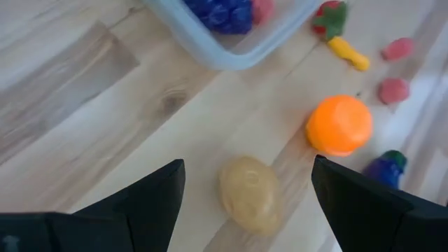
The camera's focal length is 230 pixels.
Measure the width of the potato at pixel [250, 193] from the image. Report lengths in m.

0.044 meters.

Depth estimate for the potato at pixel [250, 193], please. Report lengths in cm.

15.3 centimeters.

